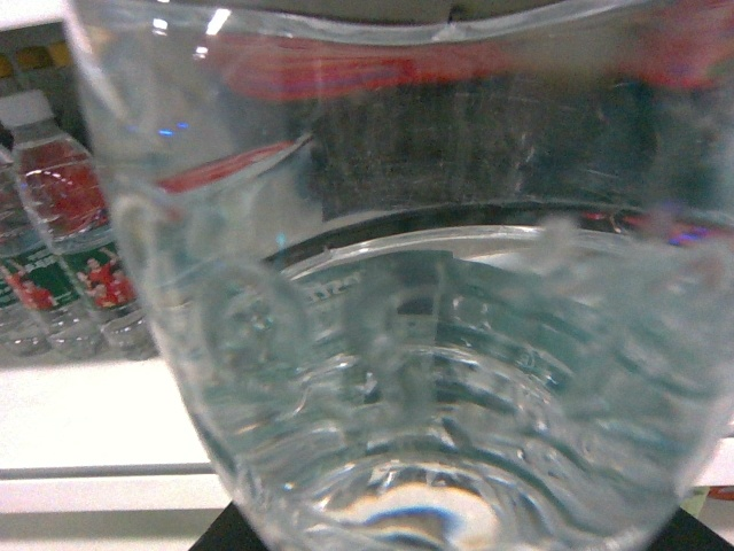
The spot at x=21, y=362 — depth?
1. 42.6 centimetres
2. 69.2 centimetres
1
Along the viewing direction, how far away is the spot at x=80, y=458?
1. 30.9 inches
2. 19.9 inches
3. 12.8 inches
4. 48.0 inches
3
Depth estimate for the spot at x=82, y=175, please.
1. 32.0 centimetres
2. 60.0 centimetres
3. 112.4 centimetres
1
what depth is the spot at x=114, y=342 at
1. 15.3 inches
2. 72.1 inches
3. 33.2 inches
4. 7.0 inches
1
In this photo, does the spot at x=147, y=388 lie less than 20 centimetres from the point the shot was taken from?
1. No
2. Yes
1
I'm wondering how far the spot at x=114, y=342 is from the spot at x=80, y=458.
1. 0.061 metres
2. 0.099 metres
2
